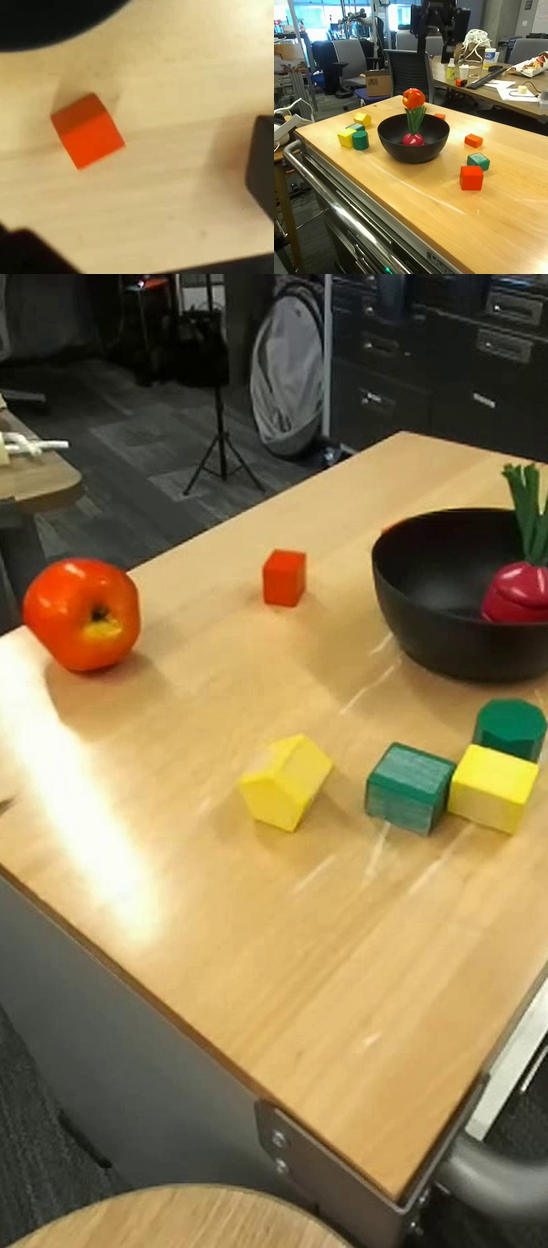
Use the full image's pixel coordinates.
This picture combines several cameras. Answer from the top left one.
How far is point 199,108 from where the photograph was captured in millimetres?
412

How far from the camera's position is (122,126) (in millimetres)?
400

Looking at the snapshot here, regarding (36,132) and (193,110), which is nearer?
(36,132)

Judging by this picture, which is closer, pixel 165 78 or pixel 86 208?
pixel 165 78

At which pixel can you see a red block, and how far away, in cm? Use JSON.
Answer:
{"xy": [87, 132], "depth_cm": 35.4}

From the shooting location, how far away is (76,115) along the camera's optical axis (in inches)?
14.39

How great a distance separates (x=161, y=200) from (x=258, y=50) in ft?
0.401

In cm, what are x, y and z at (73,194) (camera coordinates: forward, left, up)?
(41.1, 4.4, -4.0)

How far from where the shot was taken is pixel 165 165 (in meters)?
0.424

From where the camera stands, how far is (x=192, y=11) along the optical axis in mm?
380

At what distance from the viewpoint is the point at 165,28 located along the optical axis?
37.9 centimetres

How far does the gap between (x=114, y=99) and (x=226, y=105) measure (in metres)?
0.079

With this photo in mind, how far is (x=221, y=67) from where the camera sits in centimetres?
40.4

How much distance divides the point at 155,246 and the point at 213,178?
0.067m

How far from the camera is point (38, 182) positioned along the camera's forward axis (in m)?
0.398

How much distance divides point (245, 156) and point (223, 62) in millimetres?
76

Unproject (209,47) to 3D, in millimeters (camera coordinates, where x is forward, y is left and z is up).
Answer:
(395, -45, 57)
